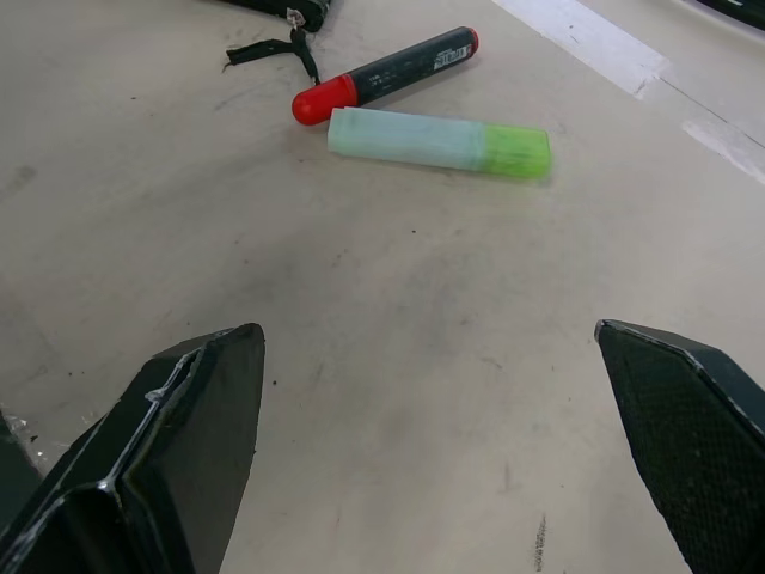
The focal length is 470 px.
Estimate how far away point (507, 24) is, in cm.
27.8
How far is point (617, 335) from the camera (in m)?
0.10
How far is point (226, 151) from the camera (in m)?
0.21
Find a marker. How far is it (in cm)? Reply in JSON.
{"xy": [412, 65], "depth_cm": 23.2}
